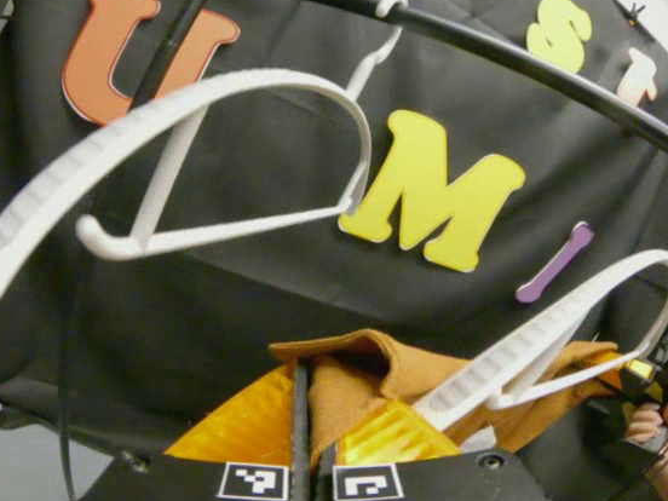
Estimate the real-world distance between the spot at pixel [409, 266] and the black rail at [517, 58]. Round it. -> Straight line: 55 cm.
Estimate the real-world distance between the spot at pixel [143, 23] and the spot at pixel [603, 165]. Round it. -> Straight line: 100 cm.
Estimate the real-world distance between the spot at pixel [407, 431] and the spot at pixel [441, 3]. Round it. -> Straight line: 74 cm.
Estimate the real-world distance between the spot at pixel [47, 27] and the spot at pixel [448, 282]. Round it. -> Straight line: 94 cm.
